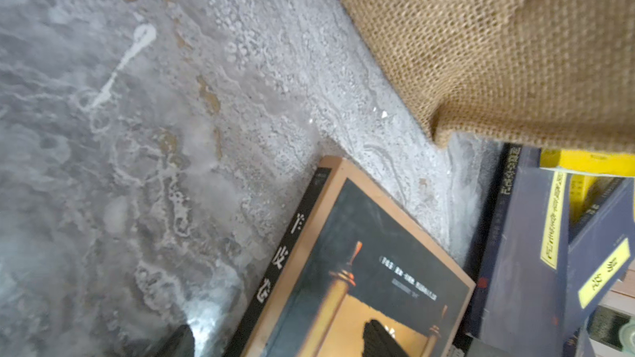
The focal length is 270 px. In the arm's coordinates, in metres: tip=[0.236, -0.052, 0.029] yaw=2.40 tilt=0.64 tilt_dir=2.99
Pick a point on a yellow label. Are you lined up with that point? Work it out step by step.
Yellow label: pixel (585, 294)
Where the gripper would land if lowered vertically: (275, 329)
Gap right in the image ≈ 0.405 m
Gap up in the image ≈ -0.099 m (measured parallel to the ground, though from here the point appears above the landing spot)
Image right, in the arm's axes = (cos(yaw), sin(yaw)) = (cos(2.40), sin(2.40)) = (-0.737, 0.675)
Image up, in the arm's axes = (-sin(yaw), cos(yaw)) = (-0.675, -0.737)
Move = gap right * image right + gap up * image up = 0.405 * (-0.737, 0.675) + (-0.099) * (-0.675, -0.737) = (-0.232, 0.346) m
Goal = tip + move = (0.236, -0.052) + (-0.232, 0.346) = (0.004, 0.294) m
Length of the move = sqrt((-0.232)^2 + 0.346^2) = 0.417 m
Lined up (within 0.02 m)? 0.417 >= 0.02, so no
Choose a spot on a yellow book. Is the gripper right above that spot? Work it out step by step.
Yellow book: pixel (585, 162)
Where the gripper would land if lowered vertically: (275, 329)
Gap right in the image ≈ 0.284 m
Gap up in the image ≈ 0.048 m
Image right, in the arm's axes = (cos(yaw), sin(yaw)) = (cos(2.40), sin(2.40)) = (-0.737, 0.675)
Image up, in the arm's axes = (-sin(yaw), cos(yaw)) = (-0.675, -0.737)
Move = gap right * image right + gap up * image up = 0.284 * (-0.737, 0.675) + 0.048 * (-0.675, -0.737) = (-0.242, 0.156) m
Goal = tip + move = (0.236, -0.052) + (-0.242, 0.156) = (-0.006, 0.104) m
Length of the move = sqrt((-0.242)^2 + 0.156^2) = 0.288 m
Lined up (within 0.02 m)? 0.288 >= 0.02, so no
